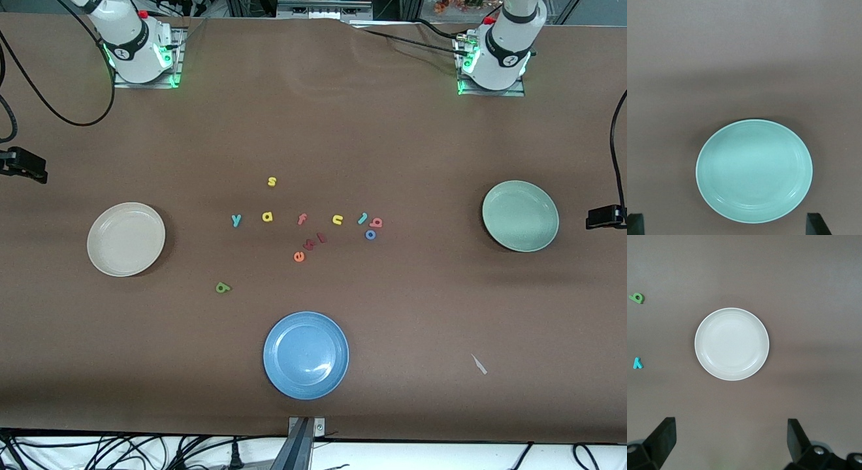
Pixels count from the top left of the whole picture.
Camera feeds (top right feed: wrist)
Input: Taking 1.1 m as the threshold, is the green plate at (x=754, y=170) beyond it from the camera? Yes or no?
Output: No.
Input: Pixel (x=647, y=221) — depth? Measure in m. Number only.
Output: 0.518
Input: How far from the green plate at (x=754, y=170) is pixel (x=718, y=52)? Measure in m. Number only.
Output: 0.212
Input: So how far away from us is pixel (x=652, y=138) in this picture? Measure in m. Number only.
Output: 0.470
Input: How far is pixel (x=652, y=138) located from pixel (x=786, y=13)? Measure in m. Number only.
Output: 0.301
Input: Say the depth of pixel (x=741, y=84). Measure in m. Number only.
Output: 0.446
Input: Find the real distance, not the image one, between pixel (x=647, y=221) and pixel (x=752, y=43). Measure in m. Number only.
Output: 0.379
